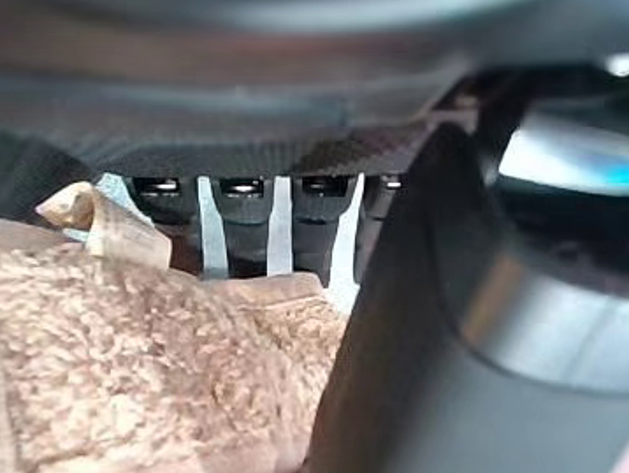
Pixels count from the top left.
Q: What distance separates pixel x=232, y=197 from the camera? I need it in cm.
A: 12.2 cm
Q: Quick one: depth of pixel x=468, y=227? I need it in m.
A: 0.057 m
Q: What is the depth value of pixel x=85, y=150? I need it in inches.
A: 3.2 in
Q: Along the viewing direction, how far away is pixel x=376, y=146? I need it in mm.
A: 77 mm
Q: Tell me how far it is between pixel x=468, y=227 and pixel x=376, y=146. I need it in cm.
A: 2.4 cm
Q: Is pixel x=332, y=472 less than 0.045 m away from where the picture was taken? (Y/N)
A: N
